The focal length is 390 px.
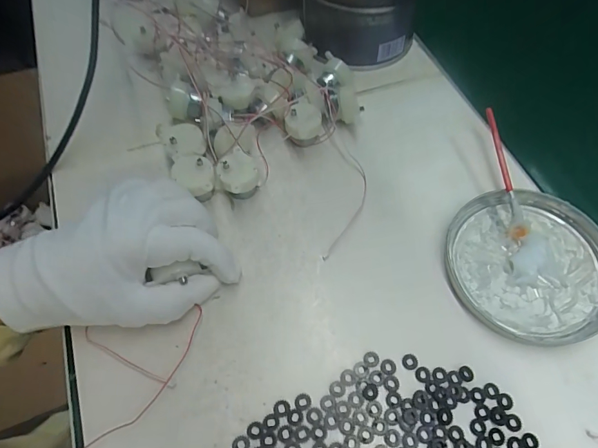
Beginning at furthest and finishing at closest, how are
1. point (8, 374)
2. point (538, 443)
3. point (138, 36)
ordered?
point (8, 374) → point (138, 36) → point (538, 443)

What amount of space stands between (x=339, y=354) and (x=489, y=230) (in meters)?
0.163

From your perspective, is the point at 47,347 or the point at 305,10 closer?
the point at 305,10

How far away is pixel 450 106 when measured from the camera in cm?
38.4

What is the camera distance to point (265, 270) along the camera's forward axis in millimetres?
299

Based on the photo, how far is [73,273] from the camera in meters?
0.254

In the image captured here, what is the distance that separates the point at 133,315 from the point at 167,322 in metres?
0.021

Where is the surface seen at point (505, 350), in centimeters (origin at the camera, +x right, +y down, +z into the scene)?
(14.5, 8.9, 25.6)

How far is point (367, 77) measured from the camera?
0.415 meters

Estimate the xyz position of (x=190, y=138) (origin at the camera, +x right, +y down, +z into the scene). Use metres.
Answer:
(-0.086, -0.068, 0.335)

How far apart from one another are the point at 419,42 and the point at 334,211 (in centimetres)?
25.7

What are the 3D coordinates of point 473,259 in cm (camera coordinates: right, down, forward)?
(14.0, 2.8, 29.9)

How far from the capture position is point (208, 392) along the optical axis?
253mm

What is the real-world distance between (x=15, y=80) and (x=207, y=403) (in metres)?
0.616

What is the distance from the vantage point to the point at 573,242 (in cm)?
30.3

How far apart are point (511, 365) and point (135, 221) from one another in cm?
26.9

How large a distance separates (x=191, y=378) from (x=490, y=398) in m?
0.197

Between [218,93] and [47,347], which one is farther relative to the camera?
[47,347]

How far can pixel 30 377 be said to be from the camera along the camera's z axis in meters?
0.474

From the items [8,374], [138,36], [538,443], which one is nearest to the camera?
[538,443]

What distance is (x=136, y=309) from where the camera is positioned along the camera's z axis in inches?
10.30

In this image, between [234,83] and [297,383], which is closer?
[297,383]

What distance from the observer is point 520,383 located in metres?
0.243
